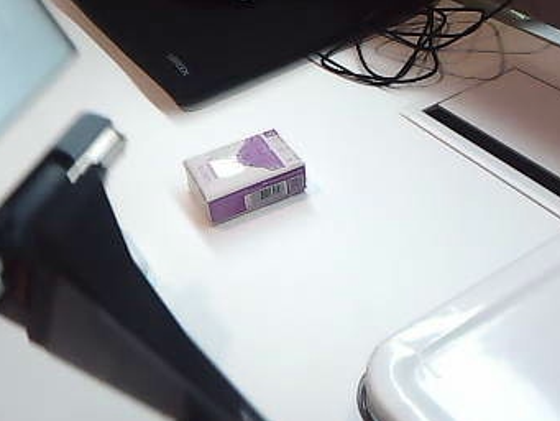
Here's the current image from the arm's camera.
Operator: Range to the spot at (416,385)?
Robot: About 221 mm.
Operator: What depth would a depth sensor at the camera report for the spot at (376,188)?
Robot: I'd estimate 534 mm.
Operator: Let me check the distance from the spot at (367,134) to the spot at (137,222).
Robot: Estimated: 190 mm.
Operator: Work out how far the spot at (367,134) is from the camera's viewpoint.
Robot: Its depth is about 585 mm.
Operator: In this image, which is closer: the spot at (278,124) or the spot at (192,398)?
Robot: the spot at (192,398)
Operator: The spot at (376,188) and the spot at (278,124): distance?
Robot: Just about 117 mm.
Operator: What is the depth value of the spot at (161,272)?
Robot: Close to 497 mm.
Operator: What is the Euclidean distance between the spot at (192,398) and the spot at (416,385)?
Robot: Just about 67 mm.
